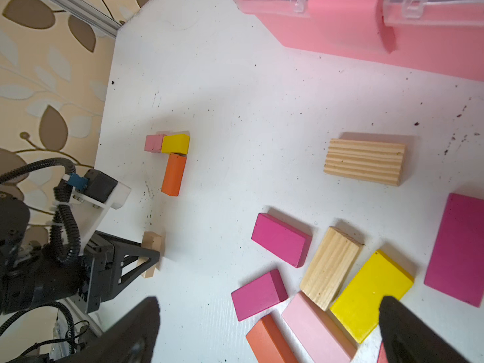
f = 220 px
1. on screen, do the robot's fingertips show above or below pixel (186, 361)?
In the photo, the robot's fingertips are above pixel (186, 361).
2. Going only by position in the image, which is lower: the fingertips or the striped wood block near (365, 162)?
In the image, the fingertips appear lower than the striped wood block near (365, 162).
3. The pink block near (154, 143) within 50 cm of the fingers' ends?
Yes.
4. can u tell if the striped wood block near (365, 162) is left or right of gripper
For the striped wood block near (365, 162), it's right.
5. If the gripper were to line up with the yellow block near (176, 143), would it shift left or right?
Left for the yellow block near (176, 143).
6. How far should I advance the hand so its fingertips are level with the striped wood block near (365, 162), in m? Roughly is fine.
0.11 m along the approach axis.
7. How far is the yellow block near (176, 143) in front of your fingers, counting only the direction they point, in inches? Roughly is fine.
11 in from the fingertips.
